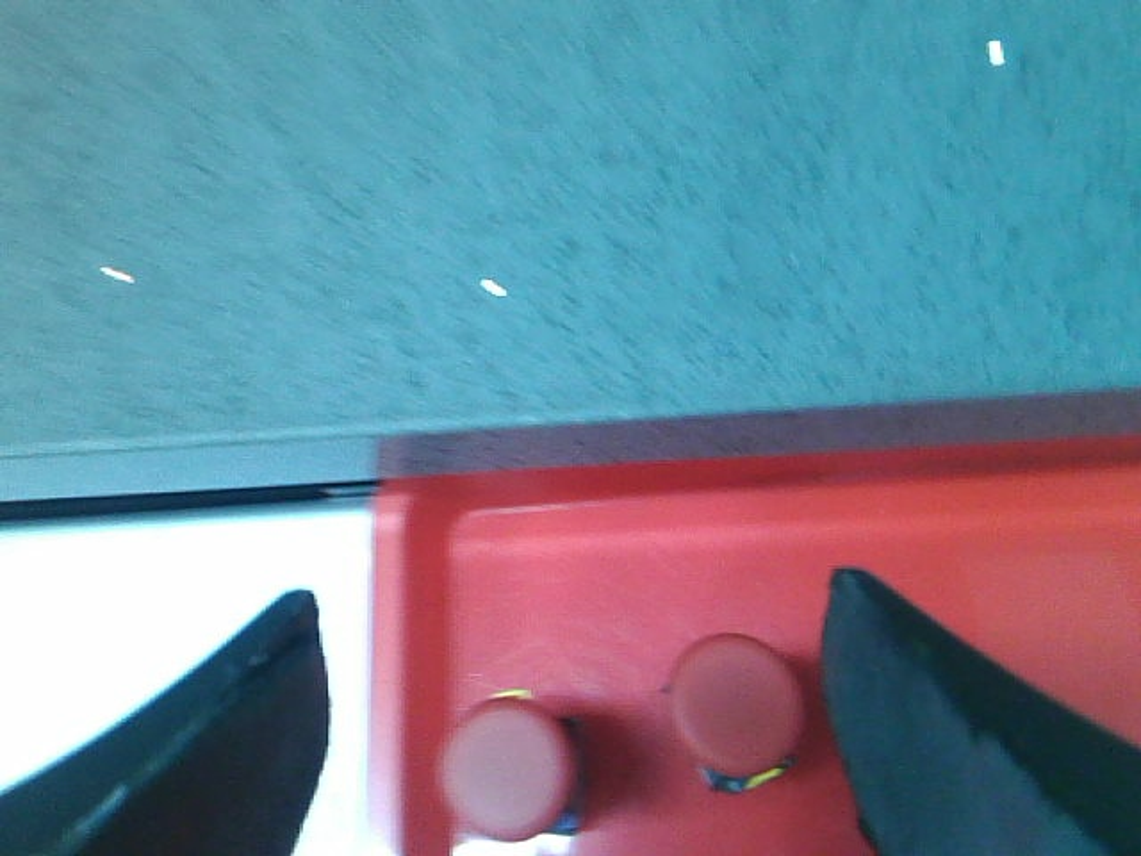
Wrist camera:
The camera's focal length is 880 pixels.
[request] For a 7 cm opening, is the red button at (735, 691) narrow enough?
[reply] yes
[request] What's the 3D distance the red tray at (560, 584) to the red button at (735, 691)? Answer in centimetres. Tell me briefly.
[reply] Close to 10.6 cm.
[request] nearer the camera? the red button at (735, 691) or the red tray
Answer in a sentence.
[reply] The red button sits closer.
